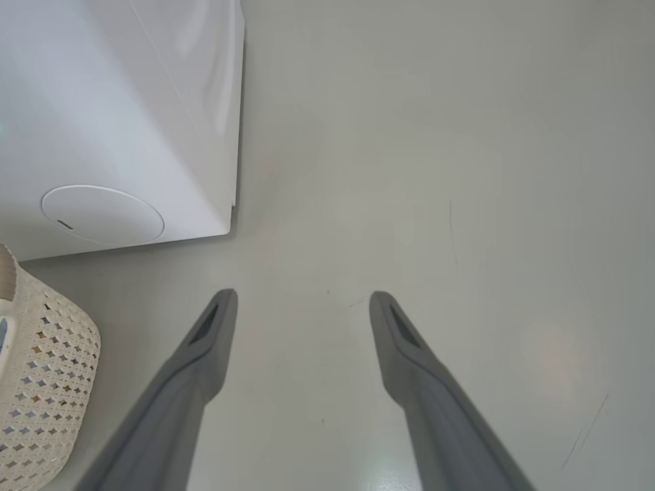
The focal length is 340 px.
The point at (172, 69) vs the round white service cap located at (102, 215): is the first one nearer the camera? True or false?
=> true
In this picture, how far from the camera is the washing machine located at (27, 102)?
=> 18.2 centimeters
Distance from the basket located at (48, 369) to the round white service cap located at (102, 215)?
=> 14.1 centimeters
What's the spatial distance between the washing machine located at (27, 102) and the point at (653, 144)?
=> 56.4 centimeters
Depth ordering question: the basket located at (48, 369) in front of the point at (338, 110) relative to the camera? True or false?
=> true
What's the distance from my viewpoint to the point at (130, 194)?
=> 27.7 centimeters
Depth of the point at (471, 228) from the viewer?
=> 35.2 centimeters
